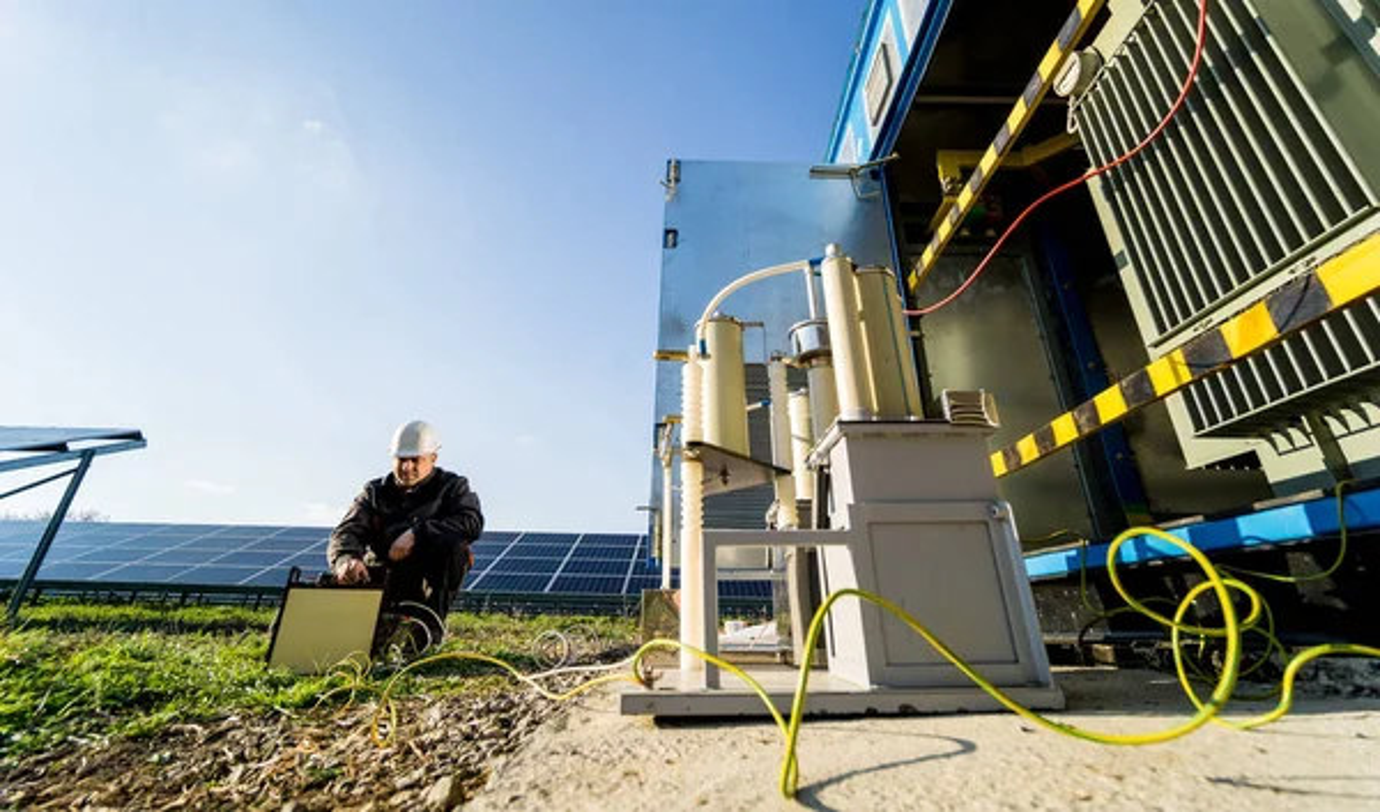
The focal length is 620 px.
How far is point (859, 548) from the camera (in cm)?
149.8
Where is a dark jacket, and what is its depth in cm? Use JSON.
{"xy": [405, 511], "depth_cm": 324.8}
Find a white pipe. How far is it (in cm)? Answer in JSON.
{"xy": [691, 516], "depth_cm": 181.0}
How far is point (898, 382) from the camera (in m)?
1.69
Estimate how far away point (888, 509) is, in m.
1.52
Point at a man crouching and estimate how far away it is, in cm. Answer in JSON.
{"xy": [410, 527], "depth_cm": 312.3}
